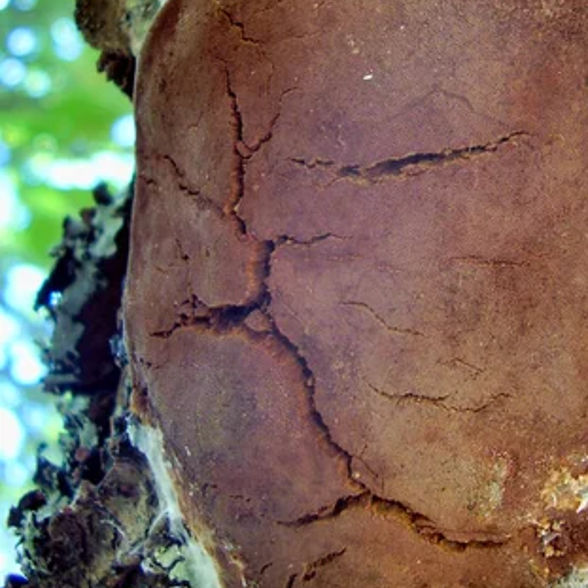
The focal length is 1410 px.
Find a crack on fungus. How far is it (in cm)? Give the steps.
Pixel: (405, 161)
Opposite edges: (290, 161), (530, 135)
Span in the image = √((530 - 290)² + (161 - 135)²) = 241 px
Actual span ≈ 3.0 cm
Distance from the camera = focal length · actual span / span in the image = 1410 · 3.0 / 241 = 17.6 cm
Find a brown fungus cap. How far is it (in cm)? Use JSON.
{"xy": [460, 210], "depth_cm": 17.2}
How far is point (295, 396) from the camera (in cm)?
17.9
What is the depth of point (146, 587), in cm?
19.5
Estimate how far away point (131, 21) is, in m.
0.210
